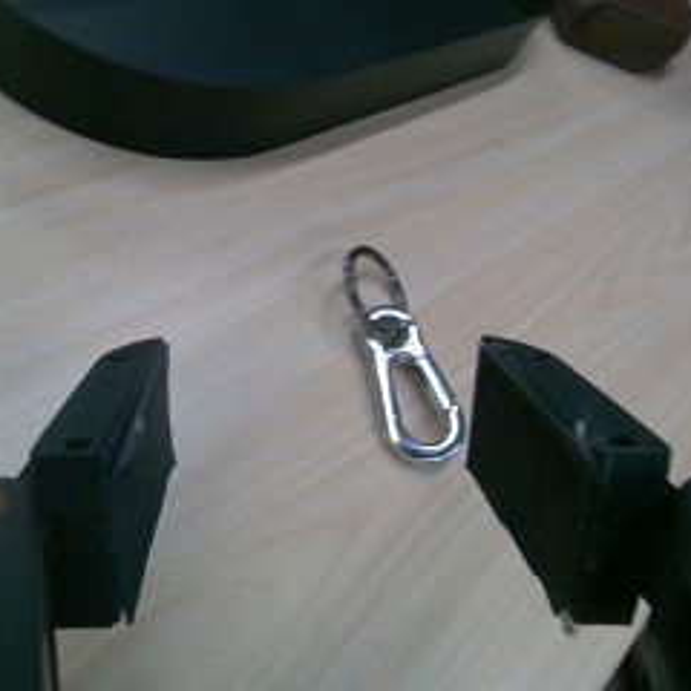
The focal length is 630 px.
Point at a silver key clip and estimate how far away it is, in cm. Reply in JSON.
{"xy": [387, 338], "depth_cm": 18.6}
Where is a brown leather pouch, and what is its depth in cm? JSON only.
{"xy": [631, 33], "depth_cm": 32.3}
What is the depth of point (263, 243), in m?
0.192
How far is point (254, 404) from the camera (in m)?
0.165
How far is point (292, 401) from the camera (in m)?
0.169
